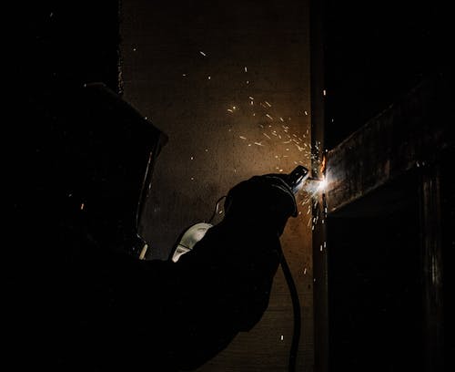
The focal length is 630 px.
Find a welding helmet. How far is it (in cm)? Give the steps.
Position in the image: (98, 163)
Opposite edges: (85, 85), (113, 247)
Span in the image = sqrt((113 - 85)^2 + (247 - 85)^2) = 164 px
Actual span ≈ 29.0 cm
Distance from the camera = focal length * actual span / span in the image = 630 * 29.0 / 164 = 111.4 cm
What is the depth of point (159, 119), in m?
1.45
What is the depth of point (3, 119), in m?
0.85
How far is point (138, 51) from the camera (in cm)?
146.9
